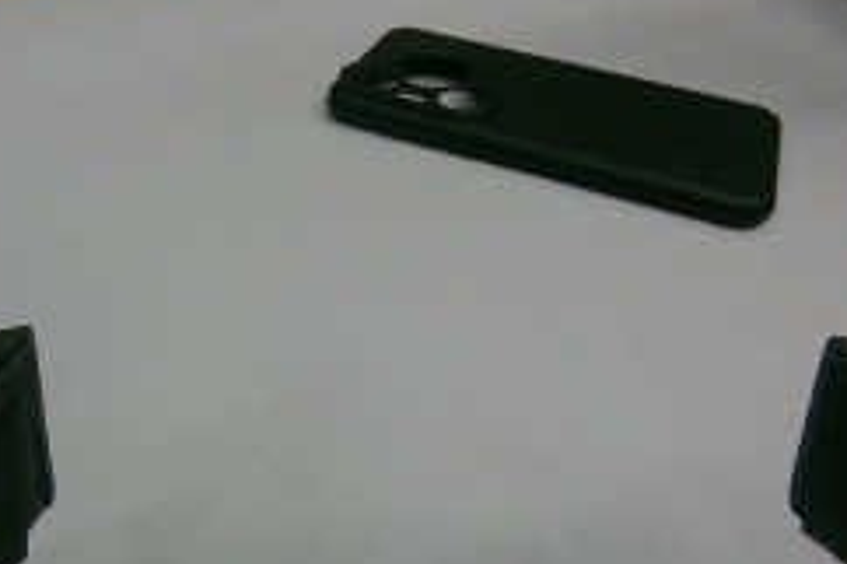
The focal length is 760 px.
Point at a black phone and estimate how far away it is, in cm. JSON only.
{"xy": [561, 124], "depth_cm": 27.9}
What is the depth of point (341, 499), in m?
0.175
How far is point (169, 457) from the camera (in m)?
0.181
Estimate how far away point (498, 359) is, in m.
0.208
